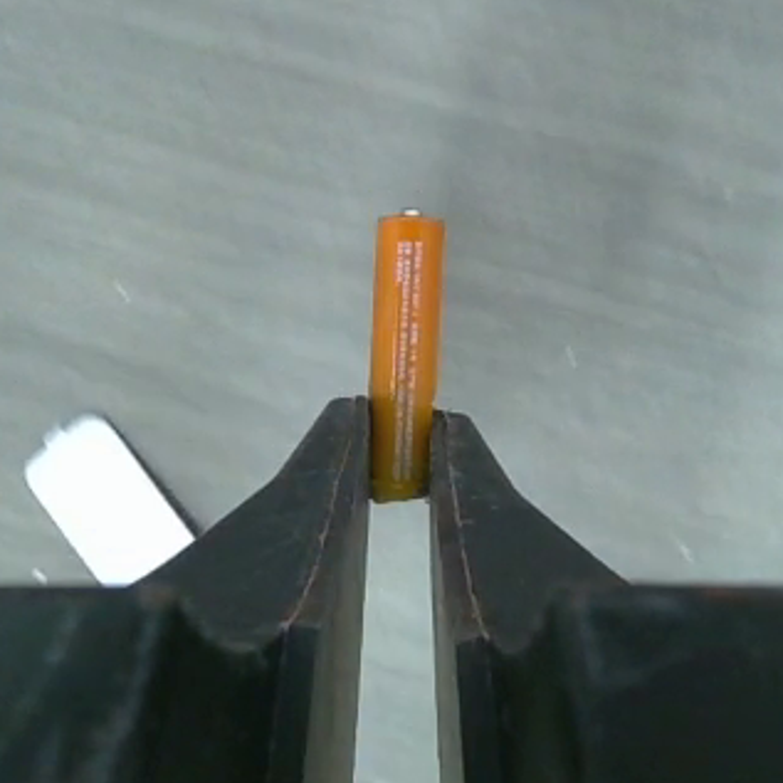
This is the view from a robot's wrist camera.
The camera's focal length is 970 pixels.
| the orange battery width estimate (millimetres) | 10 |
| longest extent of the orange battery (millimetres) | 43 |
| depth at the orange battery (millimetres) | 144 |
